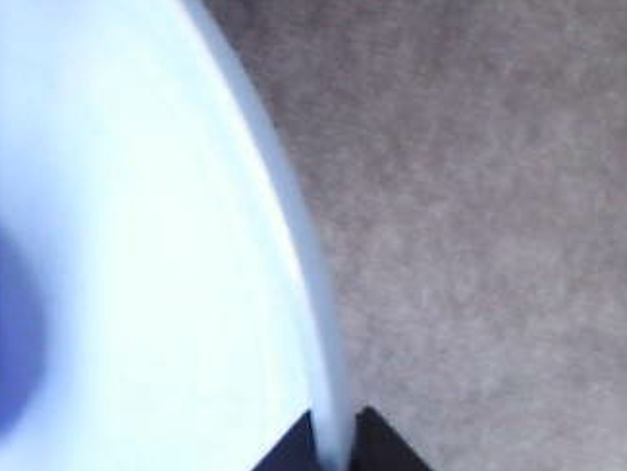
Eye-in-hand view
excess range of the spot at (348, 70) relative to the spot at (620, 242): 4 centimetres
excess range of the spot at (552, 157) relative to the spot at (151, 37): 9 centimetres
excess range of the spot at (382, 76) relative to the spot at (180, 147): 11 centimetres
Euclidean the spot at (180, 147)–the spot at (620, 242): 13 centimetres
